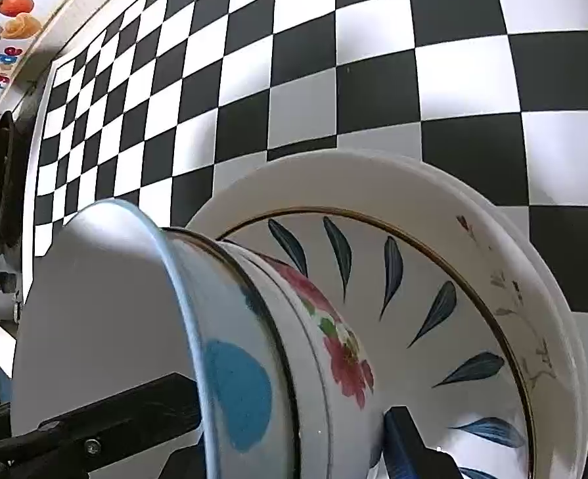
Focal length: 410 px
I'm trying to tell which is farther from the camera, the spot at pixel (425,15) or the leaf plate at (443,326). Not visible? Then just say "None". The spot at pixel (425,15) is the farther one.
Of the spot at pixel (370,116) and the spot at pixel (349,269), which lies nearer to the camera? The spot at pixel (349,269) is the nearer one.
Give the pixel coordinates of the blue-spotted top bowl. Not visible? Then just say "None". (233,391)
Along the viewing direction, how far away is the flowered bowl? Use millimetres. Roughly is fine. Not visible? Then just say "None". The camera is 97 mm from the flowered bowl.
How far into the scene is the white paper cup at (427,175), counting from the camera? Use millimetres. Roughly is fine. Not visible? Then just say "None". None
